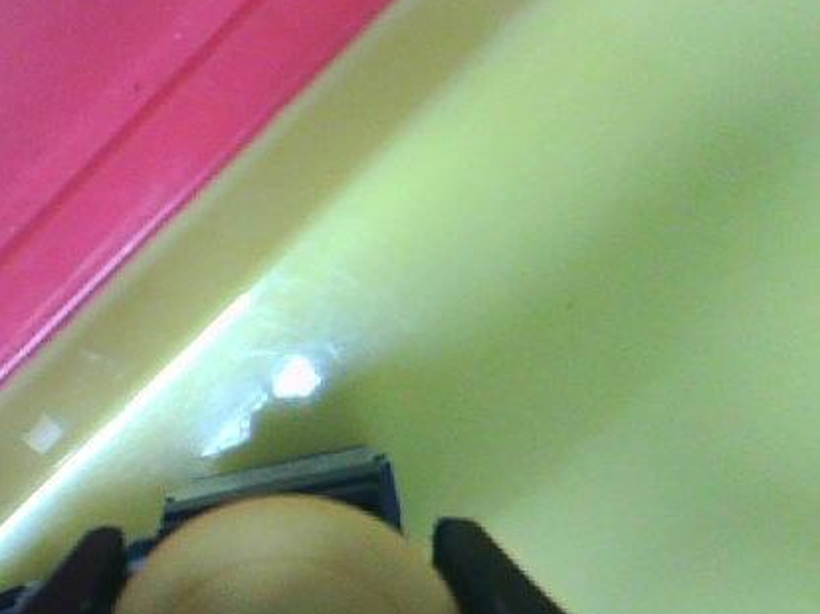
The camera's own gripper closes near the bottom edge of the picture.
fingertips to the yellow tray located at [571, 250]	right: 49 millimetres, then up: 24 millimetres, then forward: 70 millimetres
